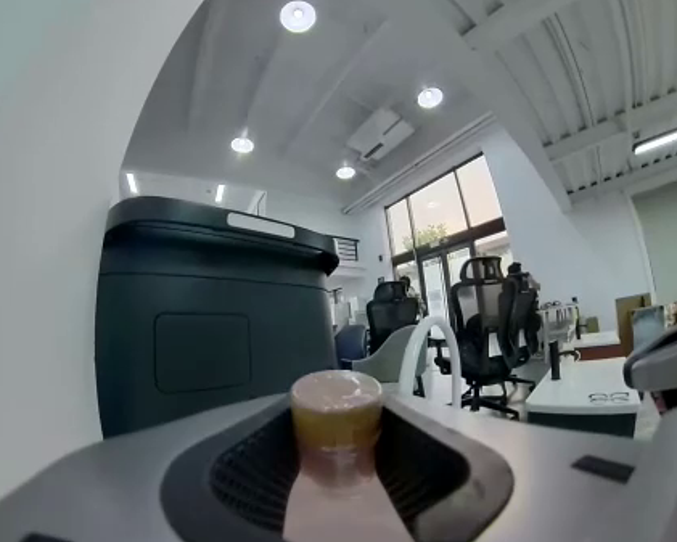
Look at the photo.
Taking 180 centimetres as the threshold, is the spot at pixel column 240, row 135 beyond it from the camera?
Yes.
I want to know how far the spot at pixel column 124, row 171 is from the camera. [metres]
3.932 metres.
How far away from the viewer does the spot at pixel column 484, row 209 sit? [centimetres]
459.6 centimetres.
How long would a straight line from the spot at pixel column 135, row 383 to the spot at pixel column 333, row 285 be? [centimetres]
604.1 centimetres.
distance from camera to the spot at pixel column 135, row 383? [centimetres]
26.8 centimetres.
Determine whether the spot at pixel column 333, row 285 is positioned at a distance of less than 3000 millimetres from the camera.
No.
